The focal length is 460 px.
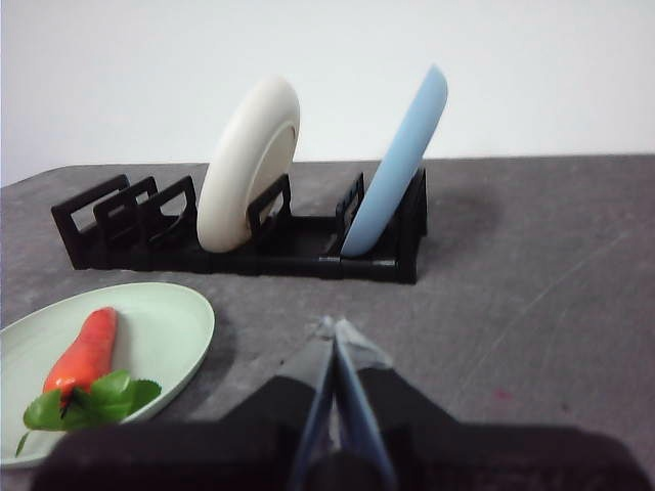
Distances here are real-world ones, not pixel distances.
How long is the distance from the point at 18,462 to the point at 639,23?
0.849 m

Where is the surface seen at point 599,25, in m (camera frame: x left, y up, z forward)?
(-0.378, 0.315, 0.663)

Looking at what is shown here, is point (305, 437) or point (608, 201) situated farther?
point (608, 201)

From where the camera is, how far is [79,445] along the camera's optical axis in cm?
5.4

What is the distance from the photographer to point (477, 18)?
2.302ft

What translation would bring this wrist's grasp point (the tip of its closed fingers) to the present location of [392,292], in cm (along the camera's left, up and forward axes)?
(-5.4, -1.9, 30.1)

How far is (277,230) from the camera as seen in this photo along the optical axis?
0.554 meters

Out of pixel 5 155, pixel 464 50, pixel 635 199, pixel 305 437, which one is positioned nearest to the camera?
pixel 305 437

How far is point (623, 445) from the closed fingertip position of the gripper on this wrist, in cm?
22.9

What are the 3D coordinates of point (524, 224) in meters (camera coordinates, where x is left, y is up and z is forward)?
(-0.216, 0.022, 0.530)

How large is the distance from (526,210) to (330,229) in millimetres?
241

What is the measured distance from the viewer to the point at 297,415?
0.082 meters

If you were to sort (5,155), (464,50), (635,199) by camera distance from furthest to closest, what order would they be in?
(5,155) → (464,50) → (635,199)

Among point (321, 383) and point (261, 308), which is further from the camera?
point (261, 308)

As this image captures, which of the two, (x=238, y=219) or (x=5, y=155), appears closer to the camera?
(x=238, y=219)

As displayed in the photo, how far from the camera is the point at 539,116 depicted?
73.7 centimetres

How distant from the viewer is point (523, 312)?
38.3 centimetres

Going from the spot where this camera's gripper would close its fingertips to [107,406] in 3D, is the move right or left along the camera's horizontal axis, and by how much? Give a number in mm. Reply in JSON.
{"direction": "left", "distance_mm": 147}

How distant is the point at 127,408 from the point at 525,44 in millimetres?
708

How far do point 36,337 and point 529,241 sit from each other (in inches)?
19.15

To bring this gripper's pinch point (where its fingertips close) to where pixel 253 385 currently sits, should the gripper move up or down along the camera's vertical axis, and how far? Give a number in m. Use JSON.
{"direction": "down", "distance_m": 0.080}

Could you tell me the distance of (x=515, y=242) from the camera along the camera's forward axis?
1.615 feet

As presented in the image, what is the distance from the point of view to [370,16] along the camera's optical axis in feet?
2.434

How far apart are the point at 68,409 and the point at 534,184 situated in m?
0.587

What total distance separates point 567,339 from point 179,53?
2.657ft

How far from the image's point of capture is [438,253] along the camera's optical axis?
19.43 inches

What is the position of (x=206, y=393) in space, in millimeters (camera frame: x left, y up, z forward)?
(96, -111, 344)
